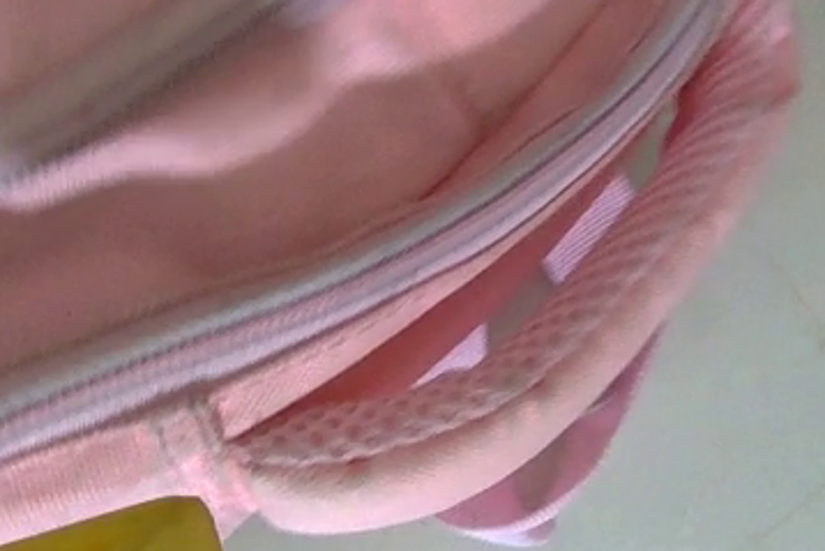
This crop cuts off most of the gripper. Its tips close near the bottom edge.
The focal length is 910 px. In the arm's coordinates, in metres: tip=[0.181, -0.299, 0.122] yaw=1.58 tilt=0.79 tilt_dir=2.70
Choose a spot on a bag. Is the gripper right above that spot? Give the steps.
Bag: pixel (215, 121)
Going straight down, the gripper lands at: (439, 512)
Error right in the image ≈ -0.037 m
Error up in the image ≈ 0.051 m
Image right, in the arm's axes = (cos(yaw), sin(yaw)) = (cos(1.58), sin(1.58)) = (-0.009, 1.000)
Image up, in the arm's axes = (-sin(yaw), cos(yaw)) = (-1.000, -0.009)
Move = error right × image right + error up × image up = -0.037 × (-0.009, 1.000) + 0.051 × (-1.000, -0.009) = (-0.051, -0.037) m
New position = tip + move = (0.181, -0.299) + (-0.051, -0.037) = (0.130, -0.336) m
Length of the move = √((-0.051)² + (-0.037)²) = 0.063 m
Lined up (within 0.02 m)? 0.063 ≥ 0.02, so no
